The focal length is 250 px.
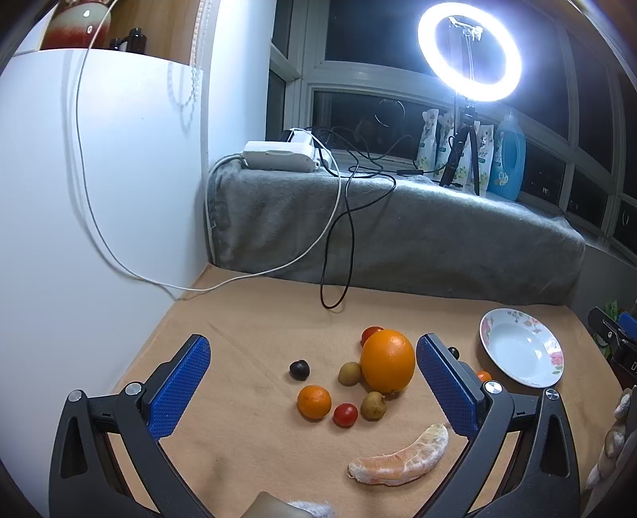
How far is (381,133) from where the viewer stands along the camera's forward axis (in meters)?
0.982

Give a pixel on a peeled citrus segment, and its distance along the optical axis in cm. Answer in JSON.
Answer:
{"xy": [402, 458], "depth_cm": 16.2}

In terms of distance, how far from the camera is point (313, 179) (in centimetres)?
36.1

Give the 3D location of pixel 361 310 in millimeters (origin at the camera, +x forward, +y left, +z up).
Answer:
(378, -75, -73)

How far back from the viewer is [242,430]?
0.642ft

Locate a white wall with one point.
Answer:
[100, 199]

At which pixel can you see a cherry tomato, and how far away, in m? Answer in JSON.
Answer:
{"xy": [345, 414], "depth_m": 0.209}

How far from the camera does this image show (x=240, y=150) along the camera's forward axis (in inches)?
19.15

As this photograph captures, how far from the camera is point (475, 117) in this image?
38.2 centimetres

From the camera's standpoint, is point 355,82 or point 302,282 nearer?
point 302,282

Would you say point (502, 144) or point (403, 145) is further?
point (403, 145)

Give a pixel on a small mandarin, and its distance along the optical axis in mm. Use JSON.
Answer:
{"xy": [313, 401], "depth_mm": 212}

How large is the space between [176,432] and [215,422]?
46 mm

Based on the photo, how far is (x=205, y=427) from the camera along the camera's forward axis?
0.190 metres

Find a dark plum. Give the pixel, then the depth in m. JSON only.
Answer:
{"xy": [299, 369], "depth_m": 0.261}

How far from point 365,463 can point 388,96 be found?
1.196 metres

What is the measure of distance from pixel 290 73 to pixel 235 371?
101.3 centimetres

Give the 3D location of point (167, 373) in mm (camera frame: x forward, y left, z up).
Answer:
(74, 56, -41)

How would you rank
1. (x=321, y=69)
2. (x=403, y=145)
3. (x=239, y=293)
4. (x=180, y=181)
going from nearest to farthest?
(x=180, y=181) → (x=239, y=293) → (x=321, y=69) → (x=403, y=145)

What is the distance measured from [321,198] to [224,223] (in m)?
0.175

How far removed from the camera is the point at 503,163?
55.2 cm

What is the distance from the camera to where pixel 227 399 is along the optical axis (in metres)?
0.226
